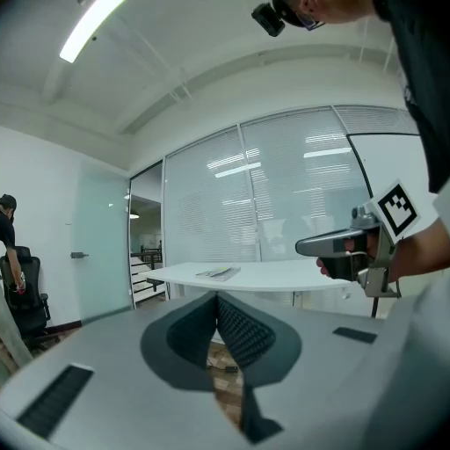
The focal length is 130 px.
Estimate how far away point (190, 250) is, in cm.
139.4
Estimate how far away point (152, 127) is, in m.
1.95
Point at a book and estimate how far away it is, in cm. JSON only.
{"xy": [219, 274], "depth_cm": 70.6}
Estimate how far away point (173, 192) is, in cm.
156.9
